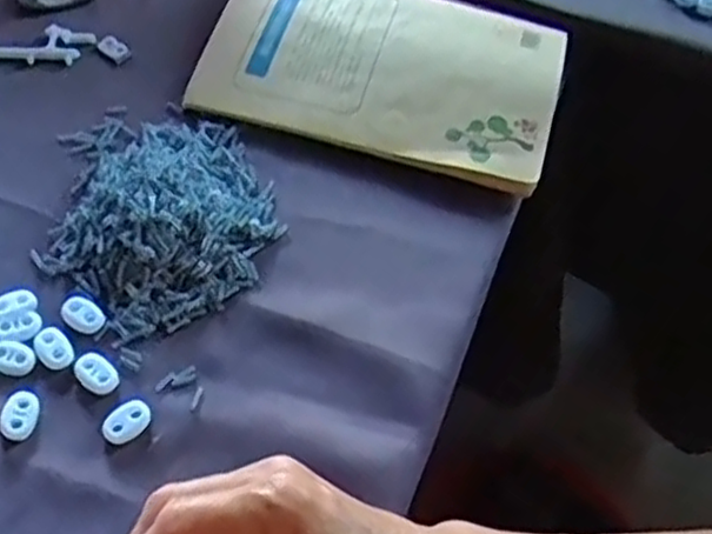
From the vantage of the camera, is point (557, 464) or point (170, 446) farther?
point (557, 464)

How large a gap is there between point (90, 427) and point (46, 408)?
0.023 m

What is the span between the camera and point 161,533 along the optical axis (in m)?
0.286

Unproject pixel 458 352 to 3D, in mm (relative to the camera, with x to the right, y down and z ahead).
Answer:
(50, 42, 412)

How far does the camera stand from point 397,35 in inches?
20.15

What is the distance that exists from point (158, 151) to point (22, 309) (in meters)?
0.112

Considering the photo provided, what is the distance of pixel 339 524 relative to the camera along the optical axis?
29.0cm

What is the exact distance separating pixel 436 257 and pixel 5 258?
0.225m

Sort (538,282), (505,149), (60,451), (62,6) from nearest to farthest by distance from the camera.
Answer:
(60,451) < (505,149) < (62,6) < (538,282)

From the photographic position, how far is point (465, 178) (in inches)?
18.62

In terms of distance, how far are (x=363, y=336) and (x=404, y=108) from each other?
149mm

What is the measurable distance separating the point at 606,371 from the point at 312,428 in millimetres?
566

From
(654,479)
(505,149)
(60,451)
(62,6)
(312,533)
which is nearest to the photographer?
(312,533)

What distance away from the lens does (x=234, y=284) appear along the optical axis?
0.422 meters

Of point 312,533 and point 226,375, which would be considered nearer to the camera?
point 312,533

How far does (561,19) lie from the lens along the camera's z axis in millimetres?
547

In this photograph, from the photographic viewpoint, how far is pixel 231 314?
1.356 feet

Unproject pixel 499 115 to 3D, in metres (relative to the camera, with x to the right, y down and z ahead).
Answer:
(0.082, -0.087, 0.487)

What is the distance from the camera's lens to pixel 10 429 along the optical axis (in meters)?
0.362

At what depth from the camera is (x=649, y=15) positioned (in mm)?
542

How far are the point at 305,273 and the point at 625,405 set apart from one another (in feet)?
1.897

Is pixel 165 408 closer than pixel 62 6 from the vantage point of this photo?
Yes

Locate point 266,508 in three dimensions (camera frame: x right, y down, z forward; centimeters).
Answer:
(-3.1, 8.3, 28.1)
